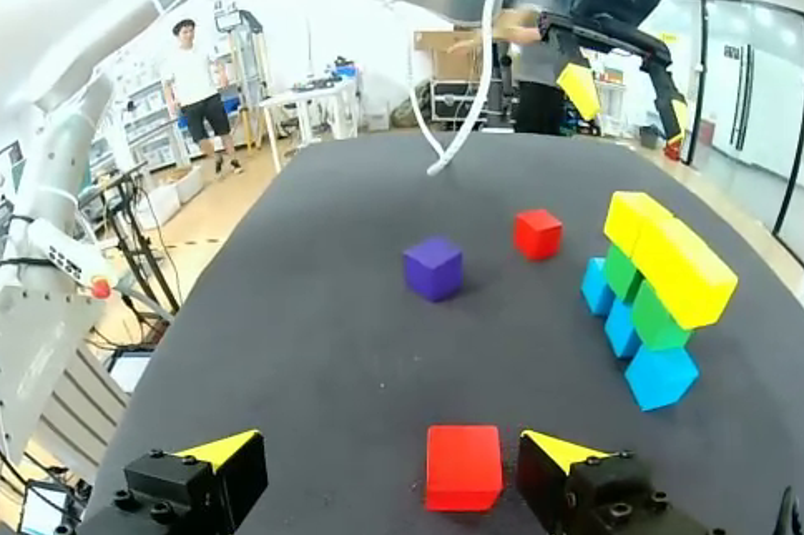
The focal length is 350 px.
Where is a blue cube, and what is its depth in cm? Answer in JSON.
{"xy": [661, 376], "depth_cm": 15.1}
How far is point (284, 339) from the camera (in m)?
0.229
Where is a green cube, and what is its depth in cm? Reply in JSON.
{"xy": [656, 329], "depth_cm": 15.4}
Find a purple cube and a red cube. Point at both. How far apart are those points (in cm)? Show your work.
Purple cube: at (432, 263), depth ≈ 23.1 cm
Red cube: at (462, 451), depth ≈ 13.2 cm
Gap across the image ≈ 8.9 cm
Depth gap = 23.1 − 13.2 = 9.9 cm
Straight-line distance = √(gap across the image² + depth gap²) = √(8.9² + 9.9²) = 13.3 cm
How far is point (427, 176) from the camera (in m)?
0.420
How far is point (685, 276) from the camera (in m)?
0.128
